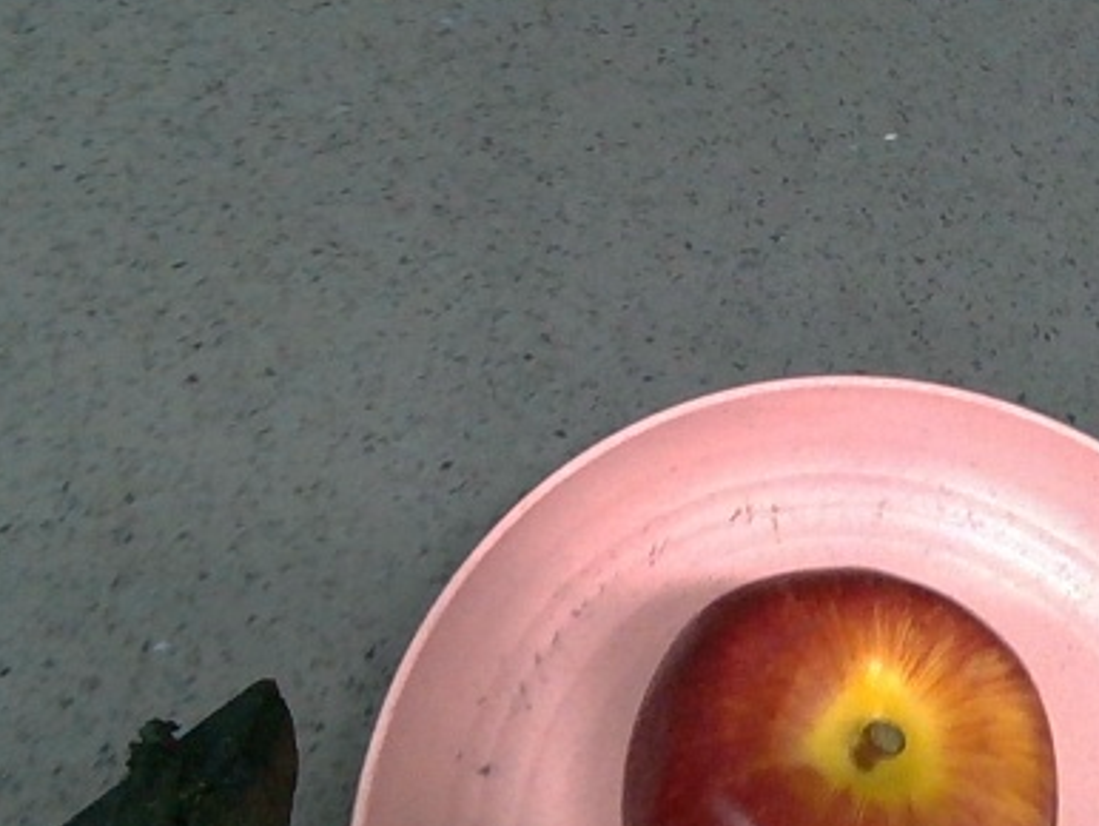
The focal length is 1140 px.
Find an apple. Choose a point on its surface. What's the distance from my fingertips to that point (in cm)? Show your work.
Where the fingertips would meet: pixel (767, 728), depth ≈ 10.2 cm
Apple: pixel (841, 801), depth ≈ 18.0 cm
Forward = object depth − fingertip depth = 18.0 − 10.2 = 7.8 cm
Right of the fingertips ≈ 2.0 cm
Down from the fingertips ≈ 2.6 cm
Total distance = √(forward² + right² + down²) = √(7.8² + 2.0² + 2.6²) = 8.5 cm
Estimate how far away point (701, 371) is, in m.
0.30
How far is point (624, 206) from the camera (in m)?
0.32
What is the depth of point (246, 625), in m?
0.26
